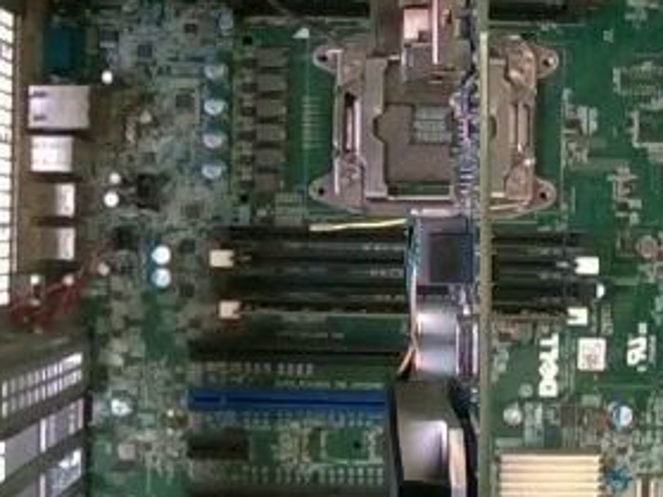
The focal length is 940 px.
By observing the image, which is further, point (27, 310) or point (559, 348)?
point (559, 348)

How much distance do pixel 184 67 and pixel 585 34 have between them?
0.17 metres

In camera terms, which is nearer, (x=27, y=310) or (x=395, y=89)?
(x=27, y=310)

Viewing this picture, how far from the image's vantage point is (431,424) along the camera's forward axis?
15.0 centimetres

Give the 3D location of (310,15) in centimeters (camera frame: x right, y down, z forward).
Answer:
(-0.9, -9.7, 39.2)

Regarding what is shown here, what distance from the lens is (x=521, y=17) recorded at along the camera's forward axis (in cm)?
38.6

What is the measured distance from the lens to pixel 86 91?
1.203 ft

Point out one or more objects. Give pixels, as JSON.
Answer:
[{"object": "card", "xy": [433, 393]}]

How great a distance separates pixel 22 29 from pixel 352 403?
19.8 centimetres

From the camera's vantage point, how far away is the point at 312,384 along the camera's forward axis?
1.287 feet

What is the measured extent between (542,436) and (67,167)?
22.2cm

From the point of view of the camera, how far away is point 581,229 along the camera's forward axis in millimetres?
390

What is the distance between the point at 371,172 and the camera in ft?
1.27

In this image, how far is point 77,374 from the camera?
1.248ft

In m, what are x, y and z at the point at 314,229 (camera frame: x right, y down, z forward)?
(-0.007, -0.008, 0.389)

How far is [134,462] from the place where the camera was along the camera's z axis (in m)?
0.40

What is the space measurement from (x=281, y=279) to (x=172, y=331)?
5.1cm
